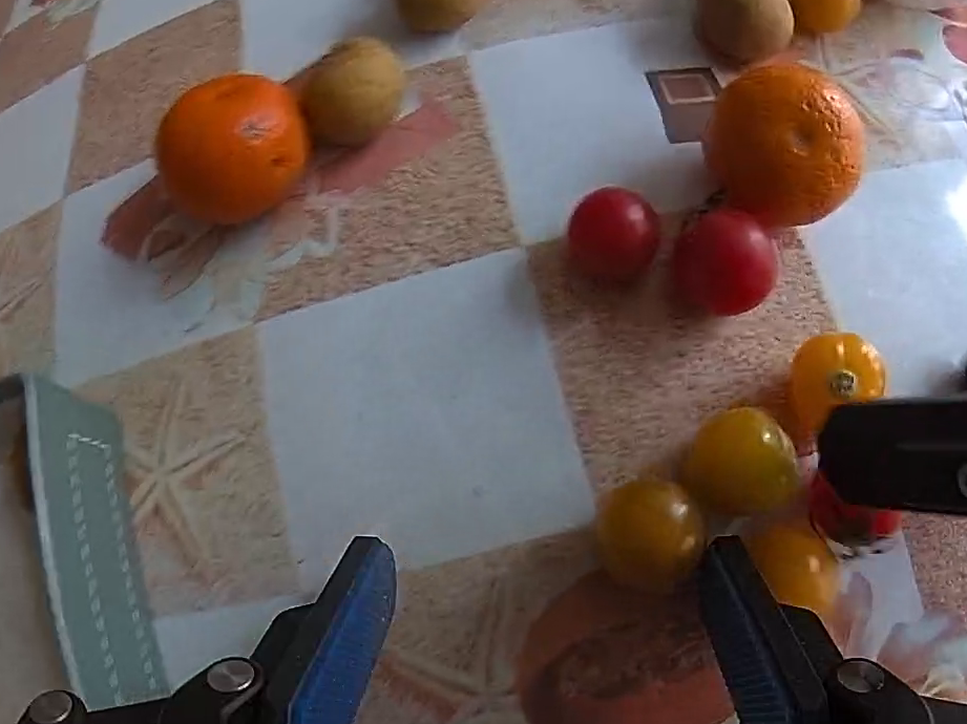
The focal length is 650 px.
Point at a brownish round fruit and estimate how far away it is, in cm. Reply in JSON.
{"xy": [741, 18], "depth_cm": 14.3}
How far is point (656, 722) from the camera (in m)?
0.12
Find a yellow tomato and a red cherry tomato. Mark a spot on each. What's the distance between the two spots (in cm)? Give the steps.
Yellow tomato: pixel (741, 463), depth ≈ 11.5 cm
Red cherry tomato: pixel (724, 254), depth ≈ 12.5 cm
Offset across the image ≈ 4.0 cm
Depth offset = 12.5 − 11.5 = 1.0 cm
Total distance = √(offset across the image² + depth offset²) = √(4.0² + 1.0²) = 4.1 cm
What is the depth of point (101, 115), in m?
0.16
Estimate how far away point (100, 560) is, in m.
0.11
